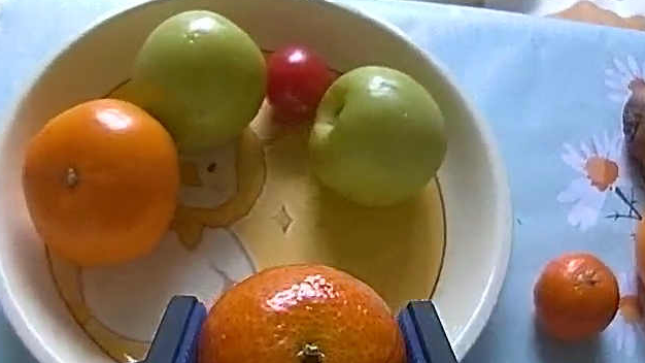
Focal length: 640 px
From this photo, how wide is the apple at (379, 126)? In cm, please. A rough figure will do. 5 cm.
